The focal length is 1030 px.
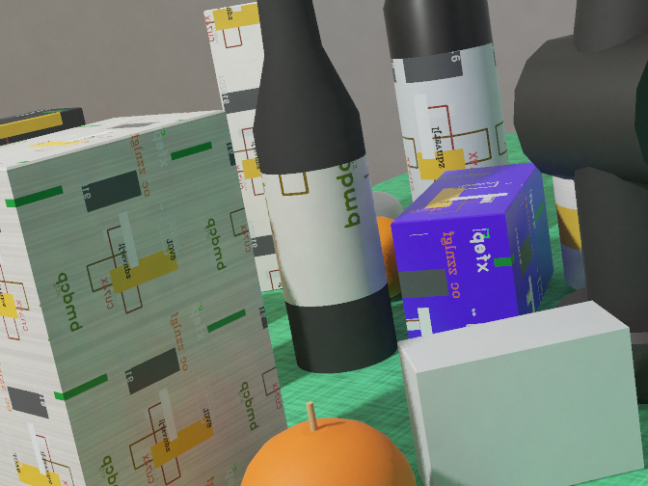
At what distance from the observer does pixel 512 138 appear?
1.228 meters

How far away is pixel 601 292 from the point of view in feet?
1.593

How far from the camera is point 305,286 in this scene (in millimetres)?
570

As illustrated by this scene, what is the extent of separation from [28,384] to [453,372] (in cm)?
15.5

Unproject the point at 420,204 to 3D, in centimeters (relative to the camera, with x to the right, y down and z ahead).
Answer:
(5.7, -2.2, 60.5)

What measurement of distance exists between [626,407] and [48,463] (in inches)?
8.64

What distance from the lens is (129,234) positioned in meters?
0.358

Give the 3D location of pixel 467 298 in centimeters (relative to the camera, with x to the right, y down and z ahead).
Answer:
(7.9, 3.1, 57.0)

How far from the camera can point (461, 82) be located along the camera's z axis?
72.7cm

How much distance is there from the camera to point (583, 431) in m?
0.406

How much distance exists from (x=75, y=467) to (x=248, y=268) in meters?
0.098

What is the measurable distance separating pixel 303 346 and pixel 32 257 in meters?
0.272

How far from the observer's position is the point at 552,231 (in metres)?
0.788

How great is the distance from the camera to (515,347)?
0.397 metres

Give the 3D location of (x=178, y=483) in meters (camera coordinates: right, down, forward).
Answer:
(-0.053, 0.087, 0.378)

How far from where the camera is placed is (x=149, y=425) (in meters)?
0.368
